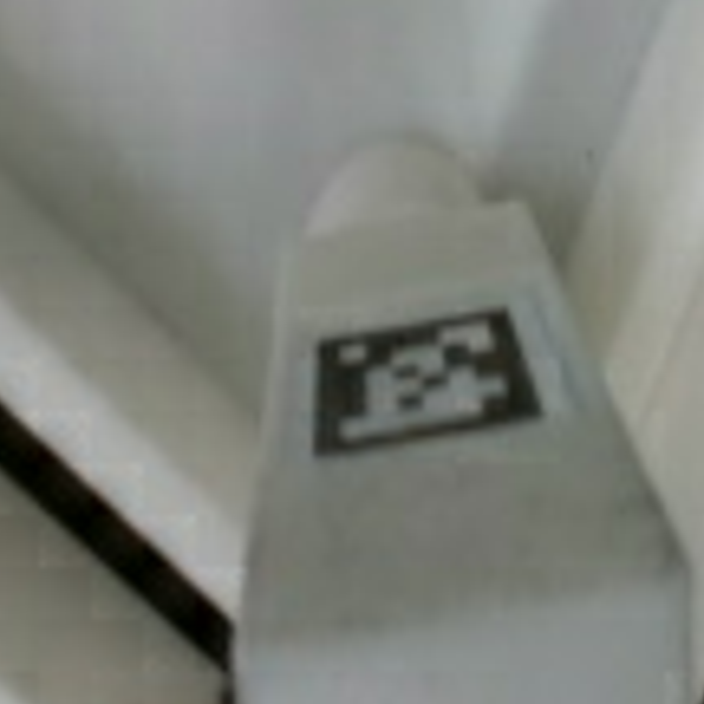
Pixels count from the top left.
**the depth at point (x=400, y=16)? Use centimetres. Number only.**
14.7

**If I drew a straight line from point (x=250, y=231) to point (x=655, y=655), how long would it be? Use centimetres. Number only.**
9.3

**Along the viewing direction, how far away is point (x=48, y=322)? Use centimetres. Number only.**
13.5

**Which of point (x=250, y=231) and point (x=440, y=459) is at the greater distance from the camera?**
point (x=250, y=231)

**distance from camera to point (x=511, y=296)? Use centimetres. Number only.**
10.4

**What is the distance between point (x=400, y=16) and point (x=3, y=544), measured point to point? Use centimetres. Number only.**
7.1

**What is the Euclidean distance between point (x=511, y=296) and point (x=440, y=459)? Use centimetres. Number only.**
2.6

